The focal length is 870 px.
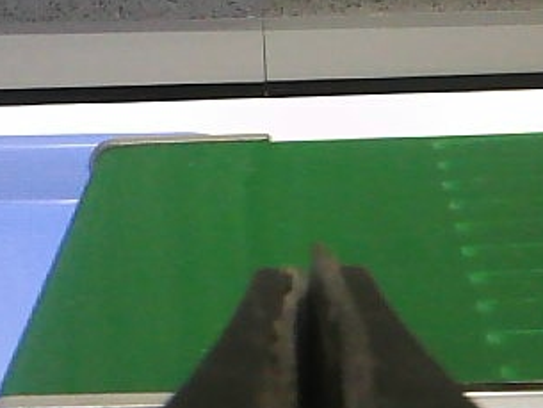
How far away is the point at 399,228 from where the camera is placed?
0.328 metres

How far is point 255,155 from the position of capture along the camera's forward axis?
378 mm

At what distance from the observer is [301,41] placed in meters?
0.569

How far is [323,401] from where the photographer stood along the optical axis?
0.109 m

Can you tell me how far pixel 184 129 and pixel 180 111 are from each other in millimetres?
27

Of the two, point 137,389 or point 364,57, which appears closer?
point 137,389

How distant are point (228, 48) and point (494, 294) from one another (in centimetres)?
33.1

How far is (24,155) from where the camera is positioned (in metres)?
0.474

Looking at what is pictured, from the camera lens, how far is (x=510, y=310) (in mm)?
286

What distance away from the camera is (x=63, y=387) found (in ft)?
0.882

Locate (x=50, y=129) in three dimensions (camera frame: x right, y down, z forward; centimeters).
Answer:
(-14.0, -4.8, 55.9)

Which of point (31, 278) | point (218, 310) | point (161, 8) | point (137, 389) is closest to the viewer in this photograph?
point (137, 389)

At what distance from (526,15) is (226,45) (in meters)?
0.196

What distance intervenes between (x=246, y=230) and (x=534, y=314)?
0.109 meters

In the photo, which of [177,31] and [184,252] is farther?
[177,31]

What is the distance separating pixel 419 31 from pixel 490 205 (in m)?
0.251

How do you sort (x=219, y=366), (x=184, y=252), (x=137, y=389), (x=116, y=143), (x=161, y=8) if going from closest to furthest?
(x=219, y=366)
(x=137, y=389)
(x=184, y=252)
(x=116, y=143)
(x=161, y=8)

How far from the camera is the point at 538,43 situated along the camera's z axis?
56.3cm

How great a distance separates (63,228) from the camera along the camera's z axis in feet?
1.500

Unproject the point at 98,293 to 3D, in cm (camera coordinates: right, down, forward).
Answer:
(-5.9, 3.0, 30.6)

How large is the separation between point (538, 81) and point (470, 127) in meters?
0.090

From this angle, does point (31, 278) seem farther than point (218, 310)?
Yes

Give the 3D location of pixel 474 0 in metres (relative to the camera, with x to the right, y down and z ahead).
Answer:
(0.128, -0.128, 0.540)
